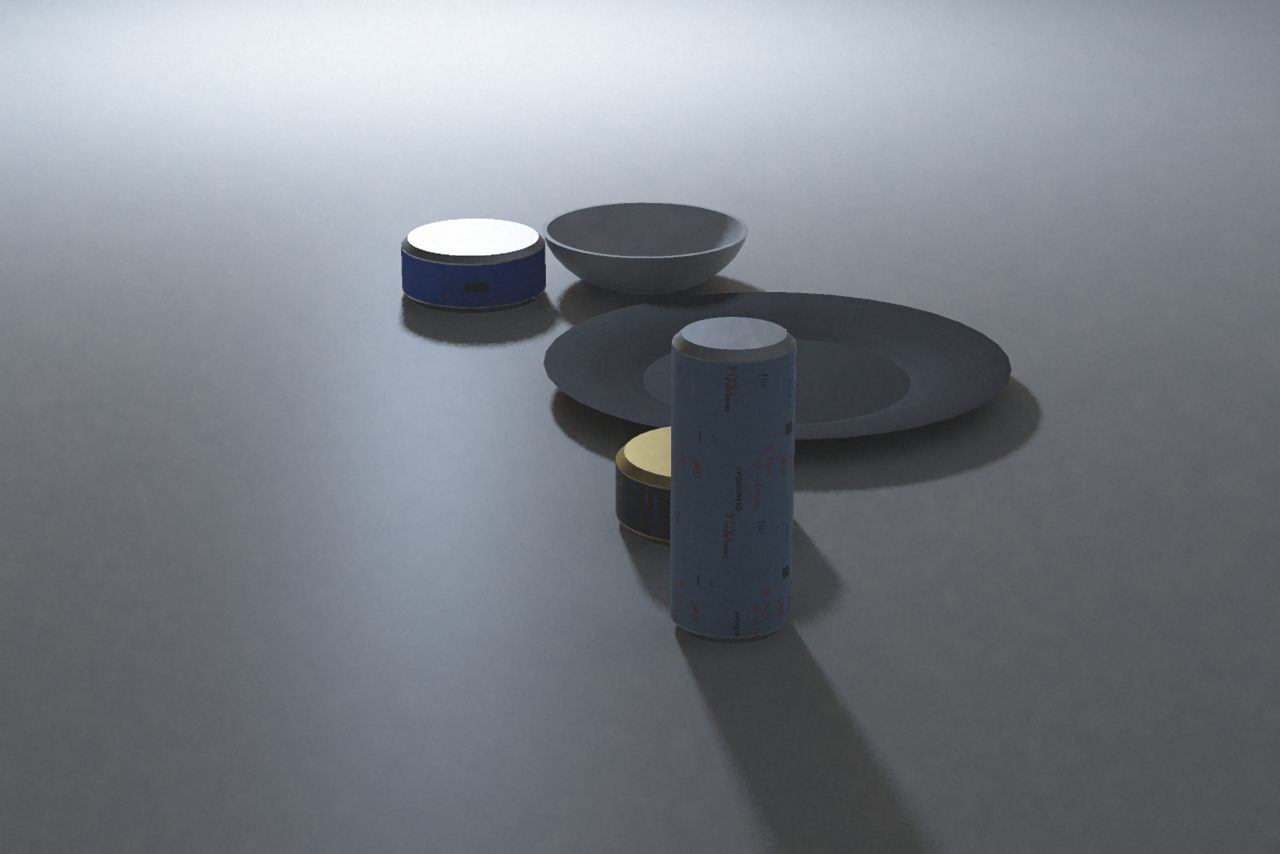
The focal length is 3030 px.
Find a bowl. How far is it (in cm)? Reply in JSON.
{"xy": [645, 238], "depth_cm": 186.2}
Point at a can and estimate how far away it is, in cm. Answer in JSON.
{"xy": [473, 265], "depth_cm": 174.9}
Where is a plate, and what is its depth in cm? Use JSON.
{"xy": [837, 360], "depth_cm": 166.9}
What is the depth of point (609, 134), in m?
2.162
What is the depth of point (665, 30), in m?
2.490
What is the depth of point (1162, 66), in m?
2.369
